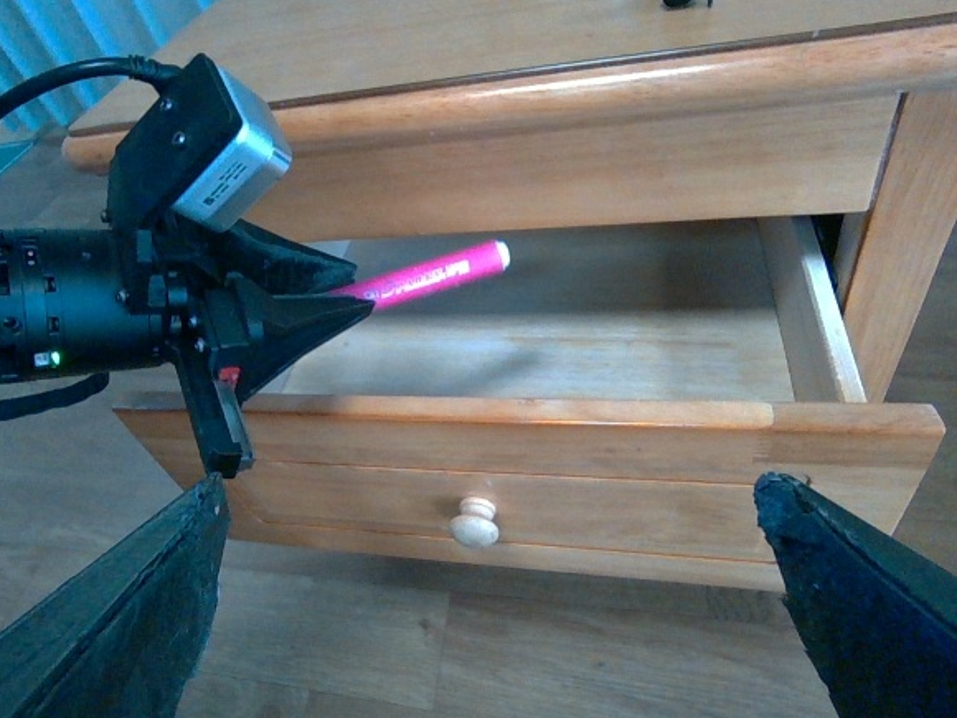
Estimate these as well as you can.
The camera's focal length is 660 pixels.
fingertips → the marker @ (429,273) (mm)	215
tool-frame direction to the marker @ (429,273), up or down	down
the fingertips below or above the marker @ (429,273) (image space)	below
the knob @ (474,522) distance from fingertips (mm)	223
